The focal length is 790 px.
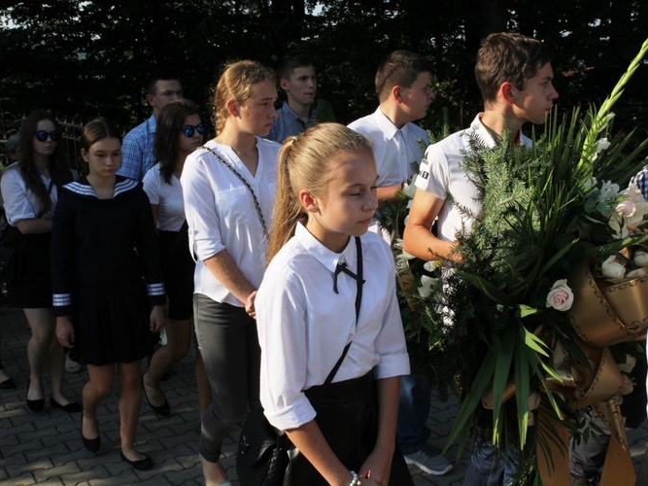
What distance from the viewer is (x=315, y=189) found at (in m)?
2.37

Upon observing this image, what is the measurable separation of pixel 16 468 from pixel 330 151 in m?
3.15

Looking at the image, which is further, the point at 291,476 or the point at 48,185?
the point at 48,185

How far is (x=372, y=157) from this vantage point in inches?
94.8

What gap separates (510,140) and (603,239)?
22.7 inches

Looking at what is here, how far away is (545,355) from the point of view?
2.58 m

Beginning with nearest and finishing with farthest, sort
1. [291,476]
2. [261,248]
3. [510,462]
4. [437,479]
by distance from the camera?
[291,476] < [510,462] < [261,248] < [437,479]

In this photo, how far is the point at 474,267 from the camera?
2670 mm

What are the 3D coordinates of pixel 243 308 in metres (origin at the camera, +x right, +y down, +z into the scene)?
(-0.36, 0.29, 3.51)

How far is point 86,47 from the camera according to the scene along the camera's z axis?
16162 mm

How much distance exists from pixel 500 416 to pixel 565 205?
29.9 inches

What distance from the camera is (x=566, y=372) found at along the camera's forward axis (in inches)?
104

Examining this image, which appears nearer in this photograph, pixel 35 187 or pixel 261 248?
pixel 261 248

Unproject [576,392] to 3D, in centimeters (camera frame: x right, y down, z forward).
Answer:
(87, 51, 270)

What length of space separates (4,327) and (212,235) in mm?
5067

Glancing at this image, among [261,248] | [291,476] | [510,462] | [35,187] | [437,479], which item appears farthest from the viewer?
[35,187]

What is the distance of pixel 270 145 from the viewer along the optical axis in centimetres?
370

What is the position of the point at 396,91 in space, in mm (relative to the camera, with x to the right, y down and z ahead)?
(394, -818, 4259)

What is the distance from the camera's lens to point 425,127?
32.7 feet

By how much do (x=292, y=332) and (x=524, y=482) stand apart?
1.17 meters

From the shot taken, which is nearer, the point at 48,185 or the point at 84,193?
the point at 84,193

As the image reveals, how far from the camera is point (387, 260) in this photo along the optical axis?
98.2 inches
